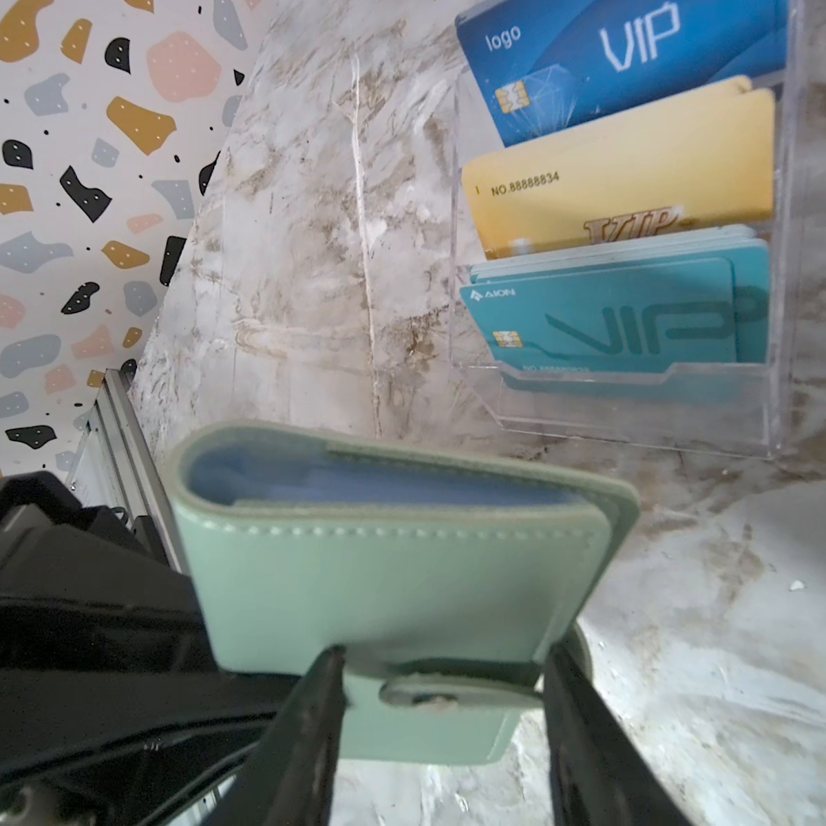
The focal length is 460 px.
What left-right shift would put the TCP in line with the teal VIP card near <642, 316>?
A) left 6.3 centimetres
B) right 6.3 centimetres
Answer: B
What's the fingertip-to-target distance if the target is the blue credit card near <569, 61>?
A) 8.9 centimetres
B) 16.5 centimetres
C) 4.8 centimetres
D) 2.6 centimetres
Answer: B
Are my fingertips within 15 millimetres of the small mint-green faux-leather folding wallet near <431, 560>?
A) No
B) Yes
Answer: A
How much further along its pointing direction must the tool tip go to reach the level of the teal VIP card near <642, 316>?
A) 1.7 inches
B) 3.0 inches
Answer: B
